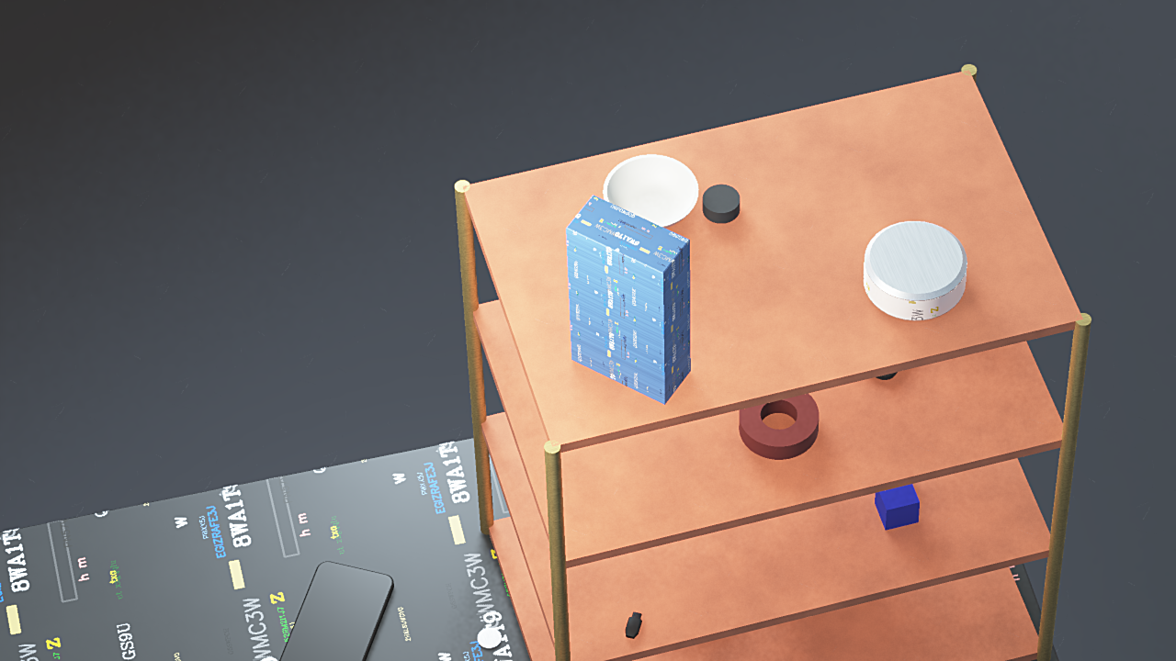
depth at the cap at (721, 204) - 3.44 meters
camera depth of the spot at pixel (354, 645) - 3.79 meters
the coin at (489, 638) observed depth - 3.80 meters
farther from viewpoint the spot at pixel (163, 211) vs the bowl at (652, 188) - the spot at pixel (163, 211)
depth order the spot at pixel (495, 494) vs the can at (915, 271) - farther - the spot at pixel (495, 494)
